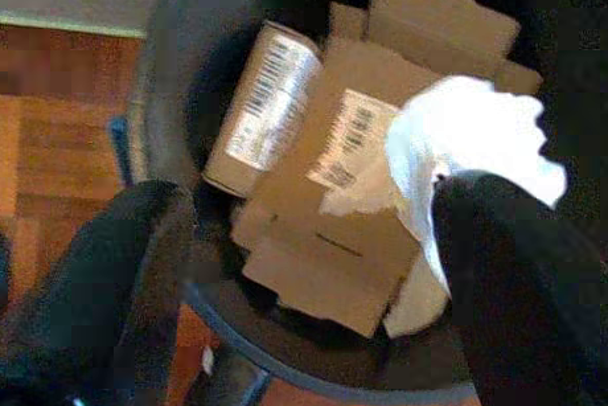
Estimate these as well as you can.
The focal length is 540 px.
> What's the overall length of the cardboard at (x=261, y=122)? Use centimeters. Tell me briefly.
12.3cm end to end.
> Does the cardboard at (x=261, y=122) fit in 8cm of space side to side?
yes
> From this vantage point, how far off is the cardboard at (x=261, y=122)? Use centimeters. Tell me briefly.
It's about 37.8cm away.
